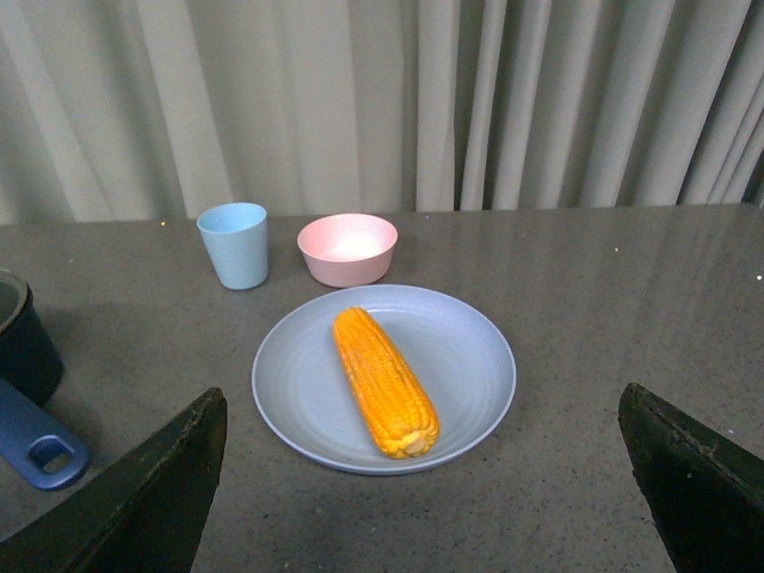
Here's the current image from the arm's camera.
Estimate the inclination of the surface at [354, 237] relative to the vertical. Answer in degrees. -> 26
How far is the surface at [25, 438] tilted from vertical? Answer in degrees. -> 83
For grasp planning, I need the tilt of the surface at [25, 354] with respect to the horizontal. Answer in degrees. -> 84
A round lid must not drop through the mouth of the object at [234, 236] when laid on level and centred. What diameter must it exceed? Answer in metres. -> 0.07
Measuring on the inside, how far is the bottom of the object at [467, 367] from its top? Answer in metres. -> 0.02
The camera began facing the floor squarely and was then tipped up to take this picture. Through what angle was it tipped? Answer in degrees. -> 57
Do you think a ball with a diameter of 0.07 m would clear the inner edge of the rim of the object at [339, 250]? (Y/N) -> Y
